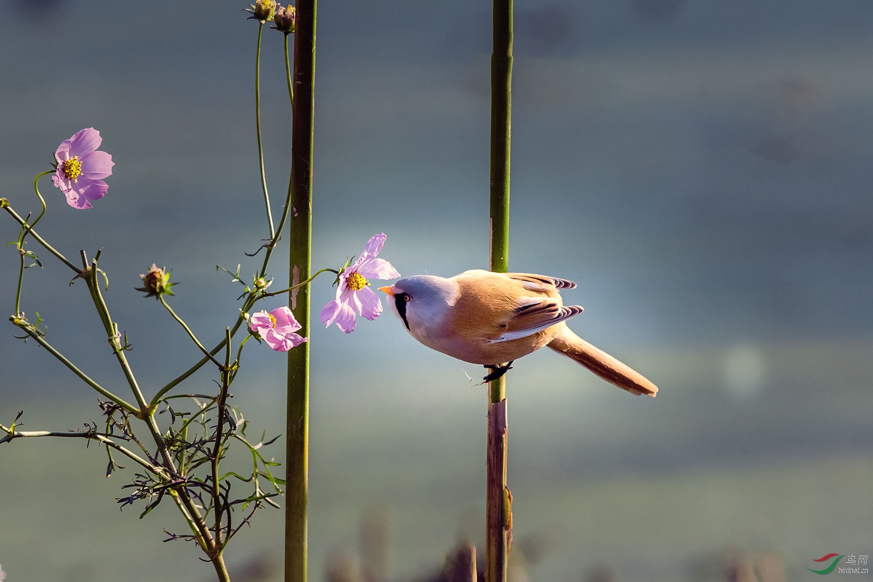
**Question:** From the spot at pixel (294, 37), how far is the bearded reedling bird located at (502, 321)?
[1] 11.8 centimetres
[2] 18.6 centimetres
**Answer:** 2

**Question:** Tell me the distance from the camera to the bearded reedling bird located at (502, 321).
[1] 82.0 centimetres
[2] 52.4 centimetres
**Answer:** 2

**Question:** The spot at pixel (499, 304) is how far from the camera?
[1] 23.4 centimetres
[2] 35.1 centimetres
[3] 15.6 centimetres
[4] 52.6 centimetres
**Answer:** 4

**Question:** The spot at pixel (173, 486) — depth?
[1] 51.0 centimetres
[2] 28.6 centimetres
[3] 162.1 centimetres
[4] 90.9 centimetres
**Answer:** 1

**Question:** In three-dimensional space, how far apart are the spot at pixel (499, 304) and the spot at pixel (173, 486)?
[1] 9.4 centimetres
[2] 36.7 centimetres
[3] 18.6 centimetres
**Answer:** 3

